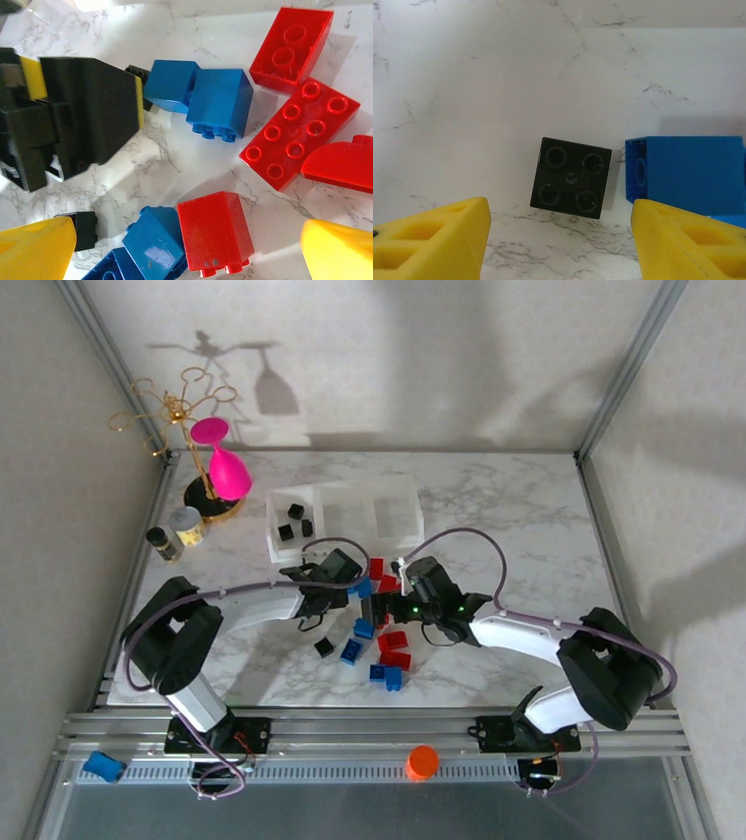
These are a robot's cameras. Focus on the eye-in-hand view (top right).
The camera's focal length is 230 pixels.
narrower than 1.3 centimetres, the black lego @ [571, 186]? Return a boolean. false
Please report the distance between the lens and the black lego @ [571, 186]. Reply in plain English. About 10.0 centimetres from the camera.
